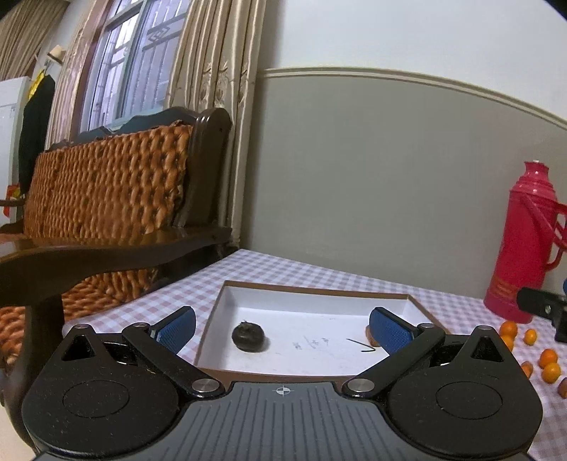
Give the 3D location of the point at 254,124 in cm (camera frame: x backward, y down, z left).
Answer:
(-74.1, -36.2, 8.6)

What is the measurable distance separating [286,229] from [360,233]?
0.21 m

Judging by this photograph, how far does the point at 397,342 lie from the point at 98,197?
3.161 feet

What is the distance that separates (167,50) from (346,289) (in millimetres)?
1431

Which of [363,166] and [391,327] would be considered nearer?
[391,327]

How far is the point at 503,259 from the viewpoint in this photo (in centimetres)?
46.1

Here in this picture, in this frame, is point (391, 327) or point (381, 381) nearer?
point (381, 381)

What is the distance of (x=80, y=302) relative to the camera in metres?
0.57

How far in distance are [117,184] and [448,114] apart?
3.242 feet

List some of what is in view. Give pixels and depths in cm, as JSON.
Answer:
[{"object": "dark round fruit", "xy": [248, 337], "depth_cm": 31.3}, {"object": "shallow brown box", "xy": [312, 293], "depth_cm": 42.9}]

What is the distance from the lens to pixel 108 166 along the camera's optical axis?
2.459 ft

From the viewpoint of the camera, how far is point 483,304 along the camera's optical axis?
20.15 inches

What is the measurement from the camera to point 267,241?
2.596ft

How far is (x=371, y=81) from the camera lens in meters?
0.59

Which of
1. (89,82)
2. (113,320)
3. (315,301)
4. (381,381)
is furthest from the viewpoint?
(89,82)

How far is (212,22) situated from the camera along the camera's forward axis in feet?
2.08

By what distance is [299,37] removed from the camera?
65.4cm

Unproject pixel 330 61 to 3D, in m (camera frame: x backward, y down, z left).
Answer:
(-0.639, -0.540, -0.138)
